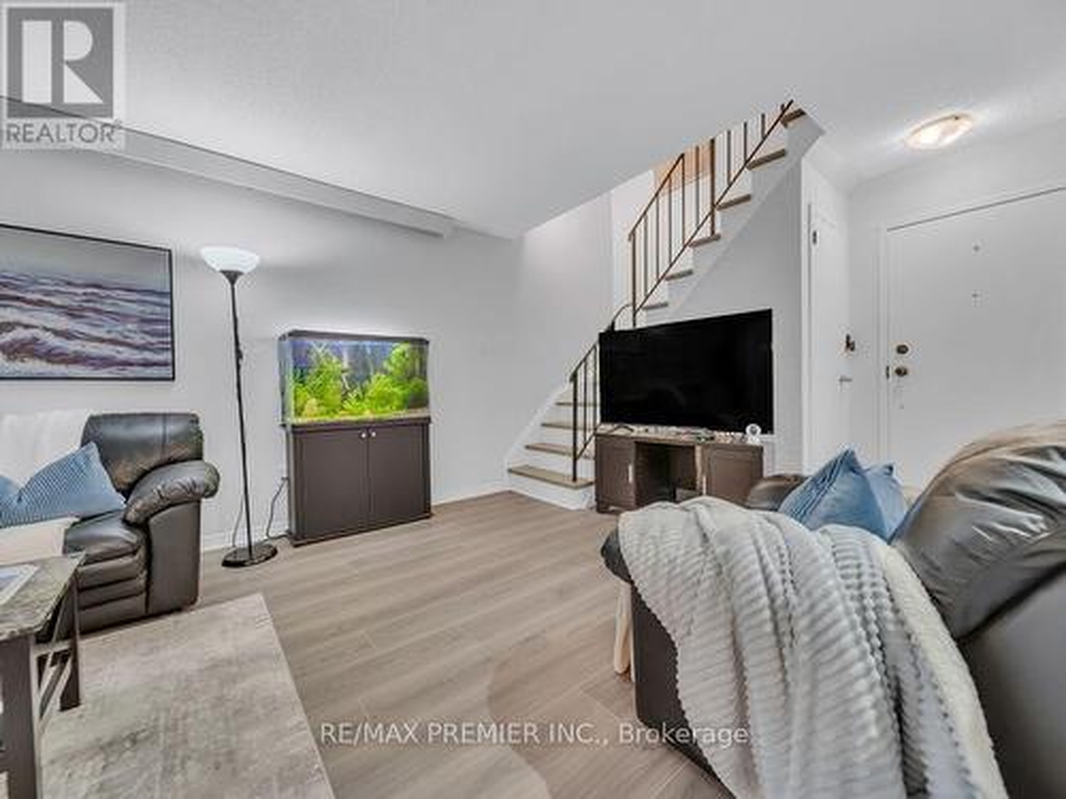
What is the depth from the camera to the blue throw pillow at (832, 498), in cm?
105.4
